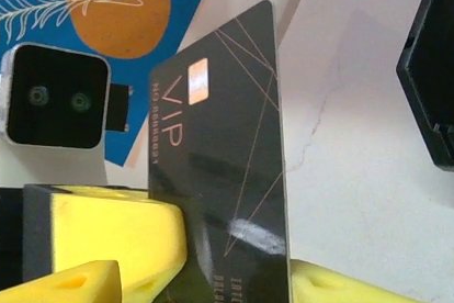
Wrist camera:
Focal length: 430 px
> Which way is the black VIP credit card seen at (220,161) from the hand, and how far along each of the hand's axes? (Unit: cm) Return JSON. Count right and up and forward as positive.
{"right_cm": 0.5, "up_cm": 2.1, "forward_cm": 1.7}
